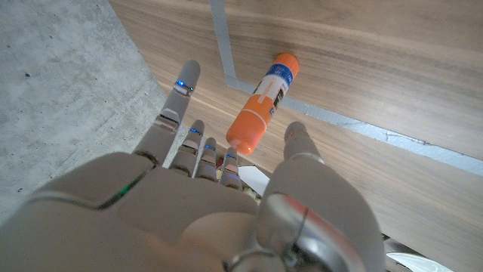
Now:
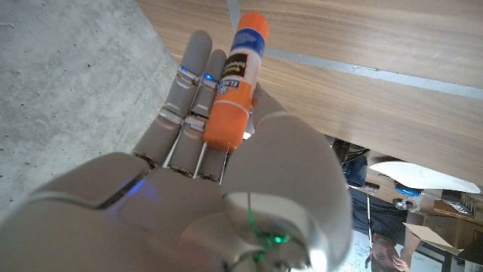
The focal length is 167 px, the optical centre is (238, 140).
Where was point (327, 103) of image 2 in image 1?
[339, 171]
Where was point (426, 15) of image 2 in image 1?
out of view
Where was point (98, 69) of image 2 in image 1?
[43, 82]
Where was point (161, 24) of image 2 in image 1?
[145, 46]
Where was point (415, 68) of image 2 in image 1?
out of view
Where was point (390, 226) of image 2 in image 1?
out of view
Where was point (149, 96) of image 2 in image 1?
[118, 124]
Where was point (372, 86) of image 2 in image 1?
[411, 164]
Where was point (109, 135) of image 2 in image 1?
[42, 167]
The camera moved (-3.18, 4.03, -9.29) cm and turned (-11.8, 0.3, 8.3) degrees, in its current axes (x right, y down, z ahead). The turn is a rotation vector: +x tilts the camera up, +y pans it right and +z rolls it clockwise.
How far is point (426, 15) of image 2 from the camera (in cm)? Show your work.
Same point in image 1: out of view, so can't triangulate
Depth ≈ 17.5 cm
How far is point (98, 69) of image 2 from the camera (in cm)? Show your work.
Same point in image 1: (43, 82)
Lens distortion: small, but non-square pixels can throw off triangulation
Depth ≈ 32.0 cm
